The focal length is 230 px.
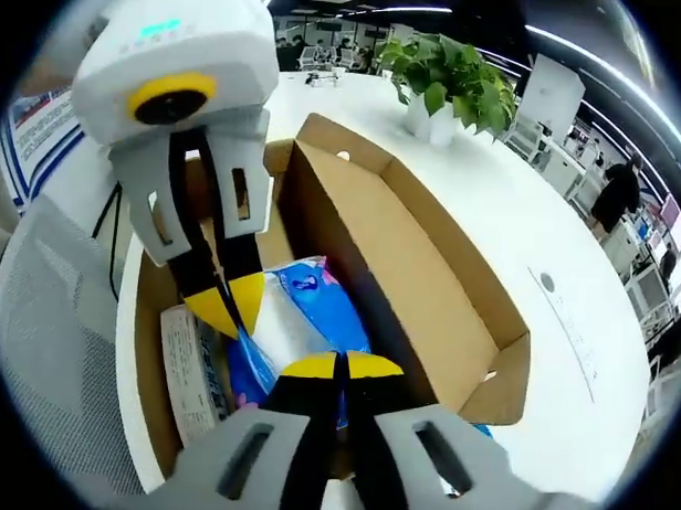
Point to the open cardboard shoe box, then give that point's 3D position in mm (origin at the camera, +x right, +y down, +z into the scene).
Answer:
(429, 265), at (87, 10, 216)

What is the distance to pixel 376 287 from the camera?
13.9 cm

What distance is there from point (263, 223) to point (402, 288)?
9.7 cm

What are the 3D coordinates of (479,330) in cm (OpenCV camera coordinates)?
(13.5, 7.5, 19.0)

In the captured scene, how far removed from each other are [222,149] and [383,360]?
0.123 metres

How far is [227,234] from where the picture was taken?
0.354 ft

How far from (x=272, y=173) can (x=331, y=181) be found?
0.094 meters

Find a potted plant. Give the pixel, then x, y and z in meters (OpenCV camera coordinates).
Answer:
(442, 83), at (0.217, -0.364, 0.359)

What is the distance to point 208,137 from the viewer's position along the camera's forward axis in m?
0.085

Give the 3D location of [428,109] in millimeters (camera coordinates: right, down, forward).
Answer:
(177, -291, 378)

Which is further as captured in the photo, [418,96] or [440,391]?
[418,96]

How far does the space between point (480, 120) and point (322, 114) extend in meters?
0.415

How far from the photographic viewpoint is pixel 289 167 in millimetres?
260

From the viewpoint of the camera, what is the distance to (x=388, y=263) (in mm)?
163

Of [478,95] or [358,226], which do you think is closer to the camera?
[358,226]

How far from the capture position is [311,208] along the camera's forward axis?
0.215 metres

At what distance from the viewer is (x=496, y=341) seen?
7.65 inches

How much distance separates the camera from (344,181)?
0.229 m

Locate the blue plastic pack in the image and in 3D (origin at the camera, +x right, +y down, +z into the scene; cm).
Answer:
(313, 309), at (-1.8, 3.5, 14.7)

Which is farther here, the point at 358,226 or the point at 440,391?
the point at 358,226
